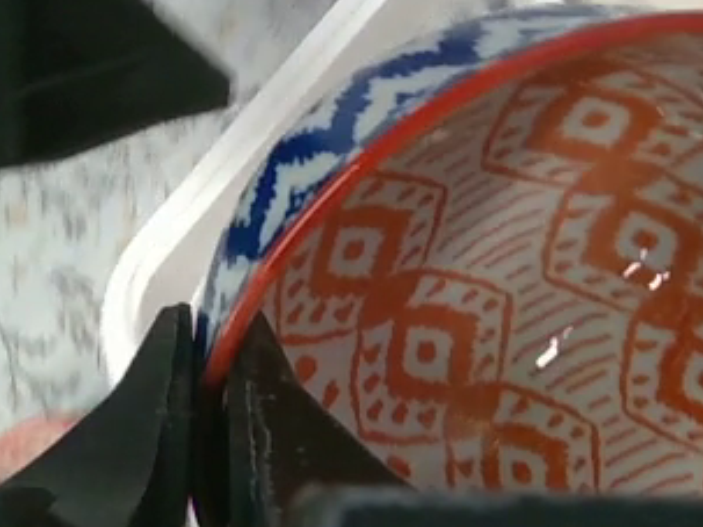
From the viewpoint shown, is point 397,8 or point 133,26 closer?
point 133,26

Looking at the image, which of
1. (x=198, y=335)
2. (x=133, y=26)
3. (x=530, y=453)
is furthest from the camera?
(x=133, y=26)

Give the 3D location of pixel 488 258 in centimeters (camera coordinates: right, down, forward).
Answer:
(2.6, -0.1, 18.3)

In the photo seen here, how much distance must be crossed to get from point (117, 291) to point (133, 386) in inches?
10.69

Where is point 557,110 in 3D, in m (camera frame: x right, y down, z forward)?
(0.036, -0.027, 0.166)

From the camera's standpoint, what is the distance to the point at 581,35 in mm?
118

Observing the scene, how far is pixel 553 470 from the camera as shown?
0.618 feet

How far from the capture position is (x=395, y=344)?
179 mm

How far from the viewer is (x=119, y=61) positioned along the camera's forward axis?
24.2 centimetres

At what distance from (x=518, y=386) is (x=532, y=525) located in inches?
6.27

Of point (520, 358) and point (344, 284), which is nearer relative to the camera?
point (344, 284)

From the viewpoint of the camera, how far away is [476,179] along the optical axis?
0.172 meters

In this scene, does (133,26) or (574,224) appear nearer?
(574,224)

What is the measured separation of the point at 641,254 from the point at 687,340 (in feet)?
0.063

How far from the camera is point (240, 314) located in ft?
0.366

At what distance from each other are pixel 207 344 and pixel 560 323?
0.309 feet

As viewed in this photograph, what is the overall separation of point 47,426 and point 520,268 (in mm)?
346

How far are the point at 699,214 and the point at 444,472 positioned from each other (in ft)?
0.225

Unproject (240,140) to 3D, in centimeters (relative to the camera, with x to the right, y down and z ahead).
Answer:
(-4.5, -4.9, 36.2)

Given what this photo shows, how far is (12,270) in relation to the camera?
55.5 cm

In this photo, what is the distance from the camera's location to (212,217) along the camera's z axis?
1.194ft

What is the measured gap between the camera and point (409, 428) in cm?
17.9

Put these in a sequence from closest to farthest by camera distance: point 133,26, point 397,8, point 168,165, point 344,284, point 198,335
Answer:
point 198,335
point 344,284
point 133,26
point 397,8
point 168,165
